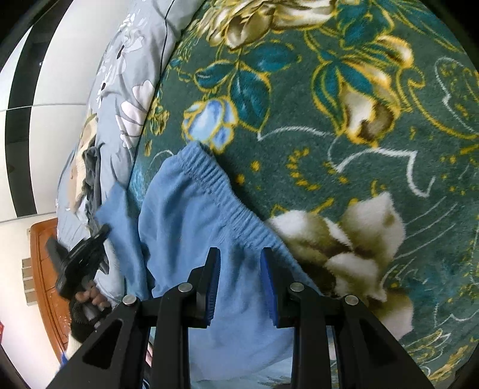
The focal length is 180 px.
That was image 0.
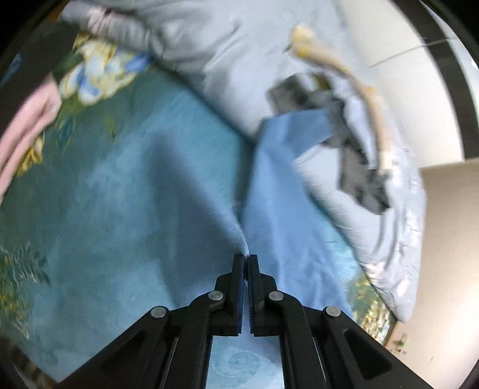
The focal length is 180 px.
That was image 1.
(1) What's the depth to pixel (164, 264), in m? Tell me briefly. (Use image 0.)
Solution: The camera is 0.216 meters from pixel (164, 264).
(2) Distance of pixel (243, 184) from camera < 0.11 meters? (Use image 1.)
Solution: no
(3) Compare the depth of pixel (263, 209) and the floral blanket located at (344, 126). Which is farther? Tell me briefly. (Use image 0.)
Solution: Probably pixel (263, 209).
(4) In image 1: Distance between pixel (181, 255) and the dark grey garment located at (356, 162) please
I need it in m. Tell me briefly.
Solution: roughly 0.323 meters
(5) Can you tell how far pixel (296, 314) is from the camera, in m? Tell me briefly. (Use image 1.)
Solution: Depth: 0.062 meters.
